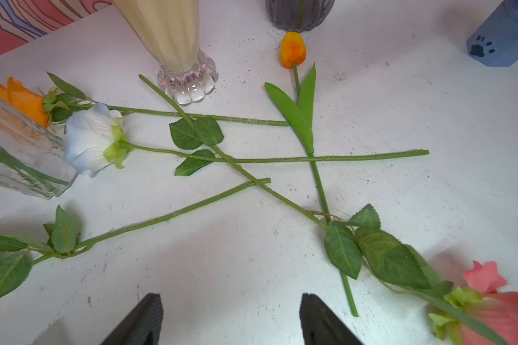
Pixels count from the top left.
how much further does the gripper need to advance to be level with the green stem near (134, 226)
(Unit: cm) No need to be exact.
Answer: About 14 cm
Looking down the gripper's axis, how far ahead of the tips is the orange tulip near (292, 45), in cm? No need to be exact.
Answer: About 27 cm
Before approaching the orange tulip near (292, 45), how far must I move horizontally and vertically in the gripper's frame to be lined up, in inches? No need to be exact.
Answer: Right: 3 in, up: 5 in
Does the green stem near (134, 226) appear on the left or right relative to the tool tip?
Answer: Left
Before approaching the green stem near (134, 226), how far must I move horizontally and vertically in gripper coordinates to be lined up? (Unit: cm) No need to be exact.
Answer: Left: 11 cm, down: 7 cm
